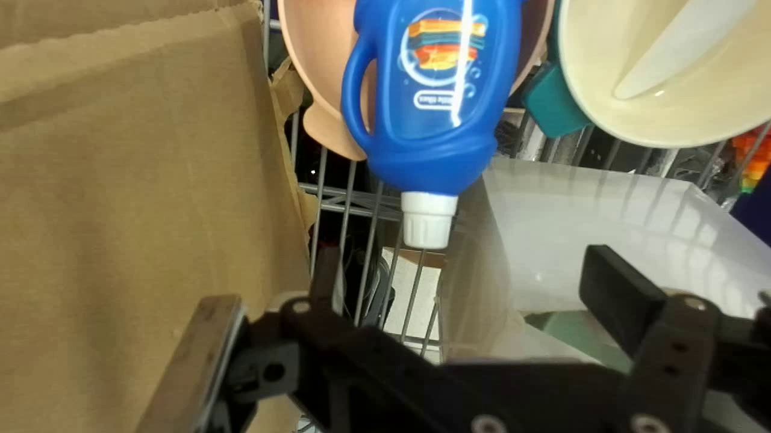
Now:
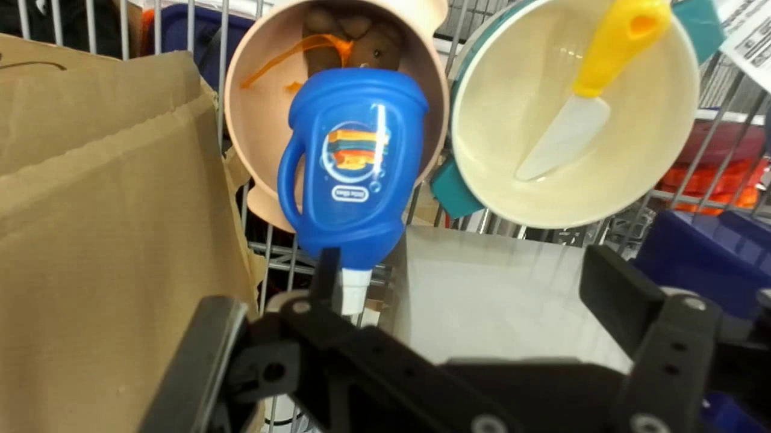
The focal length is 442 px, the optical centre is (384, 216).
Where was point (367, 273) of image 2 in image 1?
[453, 199]
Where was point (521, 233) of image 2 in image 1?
[610, 166]
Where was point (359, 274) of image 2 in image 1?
[444, 200]
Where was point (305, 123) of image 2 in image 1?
[379, 15]
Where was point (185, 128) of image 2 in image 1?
[231, 34]
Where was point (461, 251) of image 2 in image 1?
[543, 184]
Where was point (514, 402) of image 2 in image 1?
on the gripper
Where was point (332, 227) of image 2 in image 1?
[413, 142]
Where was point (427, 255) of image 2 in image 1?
[505, 187]
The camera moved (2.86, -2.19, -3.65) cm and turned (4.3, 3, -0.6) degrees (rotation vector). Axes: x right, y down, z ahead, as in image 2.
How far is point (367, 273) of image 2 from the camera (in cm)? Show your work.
In image 1: (453, 199)
Lens distortion: small
Corrected for the turn = (453, 199) rotated by (-4.3, -3, 0.6) degrees = (429, 233)
Shift in x = 429 − 367 = 62 px
Pixels from centre = 429 − 384 = 45 px
Depth = (focal length × move right − pixels from centre × move ahead) ÷ shift = (442 × 2.86 − 45 × (-3.65)) ÷ 62 = (1264.12 − (-164.25)) ÷ 62 = 1428.37 ÷ 62 = 23.0 cm
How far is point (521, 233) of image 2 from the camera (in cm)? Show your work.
In image 1: (610, 166)
Lens distortion: small
Corrected for the turn = (610, 166) rotated by (-4.3, -3, 0.6) degrees = (581, 202)
Shift in x = 581 − 521 = 60 px
Pixels from centre = 581 − 384 = 197 px
Depth = (focal length × move right − pixels from centre × move ahead) ÷ shift = (442 × 2.86 − 197 × (-3.65)) ÷ 60 = (1264.12 − (-719.05)) ÷ 60 = 1983.17 ÷ 60 = 33.1 cm
